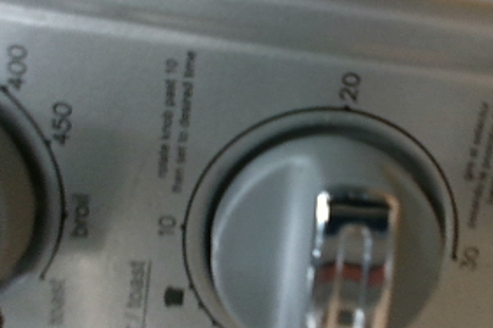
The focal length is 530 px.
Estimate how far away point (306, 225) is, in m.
0.07
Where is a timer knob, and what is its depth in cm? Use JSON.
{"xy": [327, 230], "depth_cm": 6.4}
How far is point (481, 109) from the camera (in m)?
0.08
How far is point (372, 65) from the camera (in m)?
0.08
